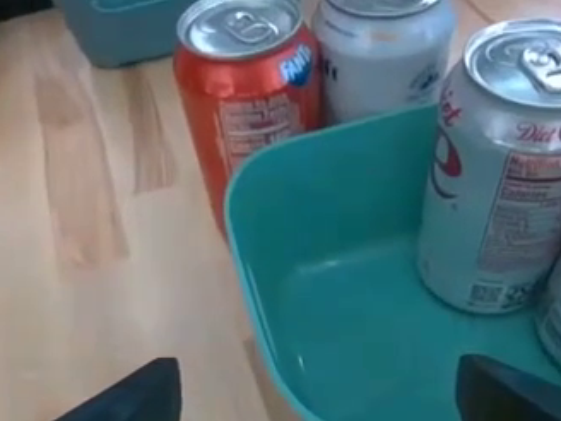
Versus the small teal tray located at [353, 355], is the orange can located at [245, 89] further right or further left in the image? left
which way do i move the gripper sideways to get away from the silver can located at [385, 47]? left
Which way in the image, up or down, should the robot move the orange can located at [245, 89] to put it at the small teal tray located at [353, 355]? down
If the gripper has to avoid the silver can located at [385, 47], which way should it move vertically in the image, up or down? down
